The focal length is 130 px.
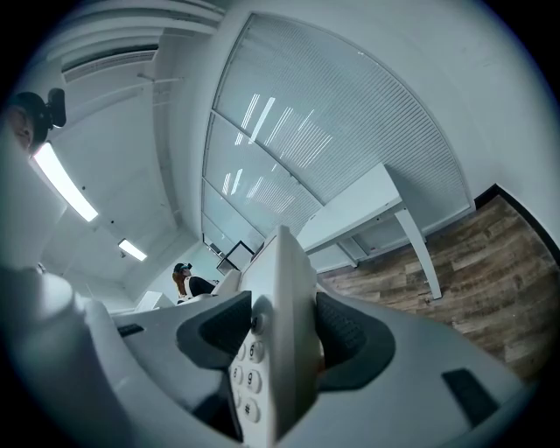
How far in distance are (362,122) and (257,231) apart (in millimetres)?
1803

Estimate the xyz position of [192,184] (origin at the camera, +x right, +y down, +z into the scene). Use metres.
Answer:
(-1.752, -0.800, 2.270)

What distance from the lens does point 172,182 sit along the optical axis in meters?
2.74

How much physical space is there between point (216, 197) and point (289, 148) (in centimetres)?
156.7

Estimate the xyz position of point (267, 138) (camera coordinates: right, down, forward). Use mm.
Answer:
(-124, -794, 1092)

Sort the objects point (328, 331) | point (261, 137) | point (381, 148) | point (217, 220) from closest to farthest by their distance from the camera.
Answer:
point (328, 331)
point (381, 148)
point (261, 137)
point (217, 220)

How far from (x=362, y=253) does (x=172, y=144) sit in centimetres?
348.4

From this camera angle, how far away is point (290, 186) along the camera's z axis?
4.143 ft

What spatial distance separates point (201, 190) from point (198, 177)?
268mm

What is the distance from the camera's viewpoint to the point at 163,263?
11.164 ft

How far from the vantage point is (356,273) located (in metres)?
1.22

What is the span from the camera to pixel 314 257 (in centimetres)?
168.4

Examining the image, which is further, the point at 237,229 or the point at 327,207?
the point at 237,229

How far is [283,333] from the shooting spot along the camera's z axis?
0.233 ft

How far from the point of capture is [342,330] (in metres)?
0.06

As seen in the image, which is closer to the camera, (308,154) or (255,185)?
(308,154)

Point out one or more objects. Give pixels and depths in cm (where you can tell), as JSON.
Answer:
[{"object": "person", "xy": [189, 283]}, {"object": "telephone", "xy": [281, 342], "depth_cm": 6.6}]

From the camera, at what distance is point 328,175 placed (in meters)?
1.03
